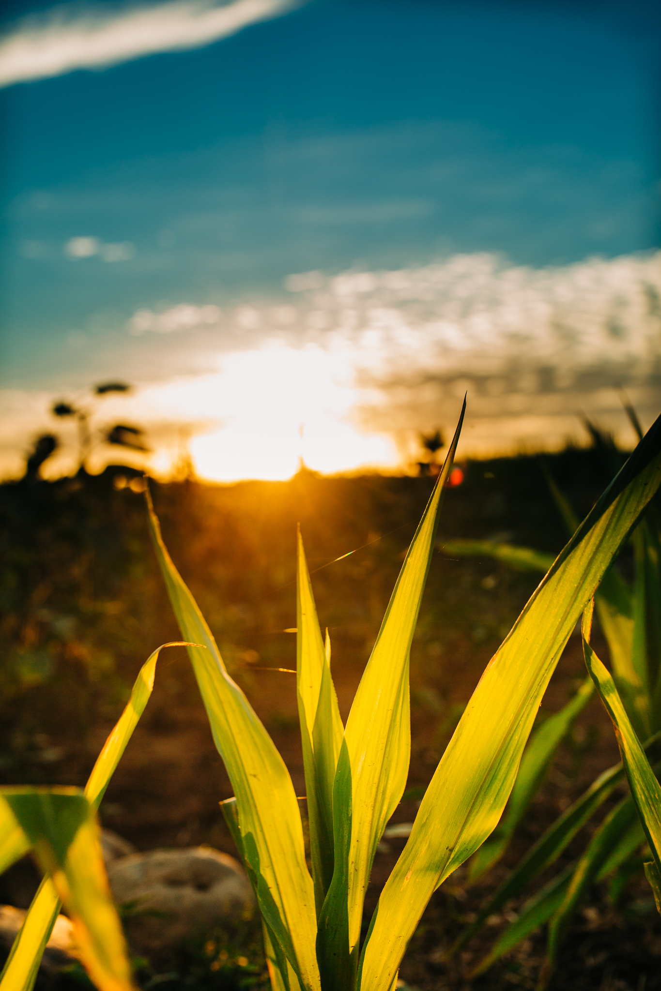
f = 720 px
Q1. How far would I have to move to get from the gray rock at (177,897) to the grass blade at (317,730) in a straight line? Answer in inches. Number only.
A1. 25.9

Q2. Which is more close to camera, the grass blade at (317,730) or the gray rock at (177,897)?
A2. grass blade

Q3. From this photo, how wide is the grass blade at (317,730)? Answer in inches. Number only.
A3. 0.9

